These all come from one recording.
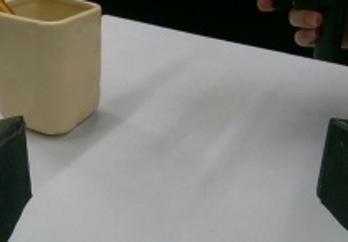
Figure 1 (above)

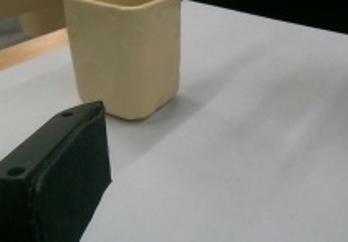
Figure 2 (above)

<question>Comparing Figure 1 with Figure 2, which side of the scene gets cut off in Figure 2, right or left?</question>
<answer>Right</answer>
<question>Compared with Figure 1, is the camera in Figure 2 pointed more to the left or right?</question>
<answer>Left</answer>
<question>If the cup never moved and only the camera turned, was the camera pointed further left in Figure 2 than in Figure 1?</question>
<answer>Yes</answer>
